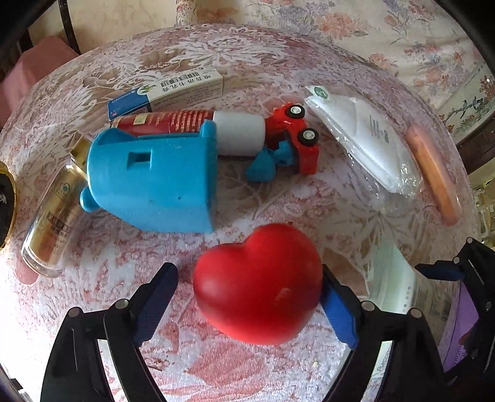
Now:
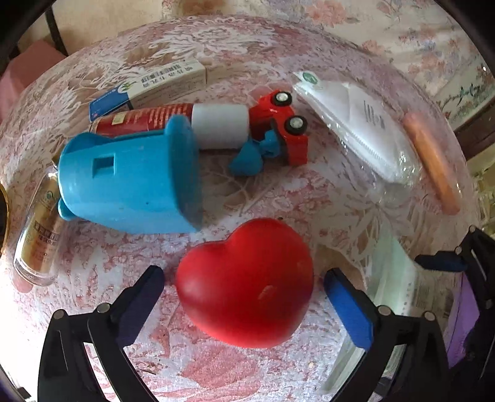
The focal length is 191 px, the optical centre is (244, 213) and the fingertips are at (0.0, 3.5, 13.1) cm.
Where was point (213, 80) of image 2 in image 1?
[228, 89]
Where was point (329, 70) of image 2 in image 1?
[337, 84]
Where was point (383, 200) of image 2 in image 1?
[385, 209]
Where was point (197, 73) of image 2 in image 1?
[215, 81]
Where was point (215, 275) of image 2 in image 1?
[232, 275]
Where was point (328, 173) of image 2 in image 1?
[335, 182]
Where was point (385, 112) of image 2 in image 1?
[389, 126]
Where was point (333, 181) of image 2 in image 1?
[340, 190]
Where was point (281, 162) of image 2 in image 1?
[292, 170]
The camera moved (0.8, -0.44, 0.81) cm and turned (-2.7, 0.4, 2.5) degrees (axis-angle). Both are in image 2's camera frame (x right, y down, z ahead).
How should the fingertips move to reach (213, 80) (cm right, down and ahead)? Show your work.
Same point in image 1: (228, 89)
Lens distortion: too large to triangulate
Depth ≈ 15.7 cm
Right of the camera ≈ -3.2 cm
Down from the camera ≈ -13.5 cm
From the fingertips = (right, down, depth) - fingertips = (-3.2, -13.5, 15.7) - (0.0, 3.5, 13.1) = (-3.2, -17.0, 2.6) cm
If I closed now, would that point be between the fingertips? no
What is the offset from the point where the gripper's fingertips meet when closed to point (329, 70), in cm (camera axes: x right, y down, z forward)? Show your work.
Same point in image 1: (337, 84)
Lens distortion: too large to triangulate
Depth ≈ 18.6 cm
Right of the camera ≈ 11.5 cm
Down from the camera ≈ -19.5 cm
From the fingertips = (right, down, depth) - fingertips = (11.5, -19.5, 18.6) - (0.0, 3.5, 13.1) = (11.5, -23.0, 5.5) cm
If I closed now, would that point be between the fingertips? no
